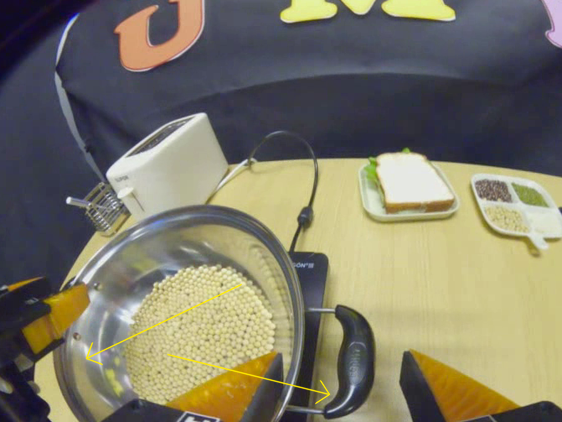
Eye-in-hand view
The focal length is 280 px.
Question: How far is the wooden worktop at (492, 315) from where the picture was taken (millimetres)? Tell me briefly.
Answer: I'd say 211 millimeters.

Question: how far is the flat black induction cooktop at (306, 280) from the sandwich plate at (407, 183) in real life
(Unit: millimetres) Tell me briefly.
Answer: Approximately 237 millimeters.

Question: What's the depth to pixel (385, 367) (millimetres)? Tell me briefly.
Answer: That's 209 millimeters.

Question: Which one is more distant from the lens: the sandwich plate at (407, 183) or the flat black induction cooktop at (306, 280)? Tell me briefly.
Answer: The sandwich plate, by depth.

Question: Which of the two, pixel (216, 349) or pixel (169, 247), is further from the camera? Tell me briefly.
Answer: Pixel (169, 247) is farther.

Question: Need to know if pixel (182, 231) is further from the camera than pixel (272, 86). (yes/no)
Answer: No.

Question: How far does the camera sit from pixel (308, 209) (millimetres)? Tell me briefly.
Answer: I'd say 400 millimeters.

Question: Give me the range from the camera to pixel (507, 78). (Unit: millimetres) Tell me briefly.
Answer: I'd estimate 364 millimeters.

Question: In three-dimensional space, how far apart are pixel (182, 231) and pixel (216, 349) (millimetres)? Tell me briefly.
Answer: Straight line: 139 millimeters.

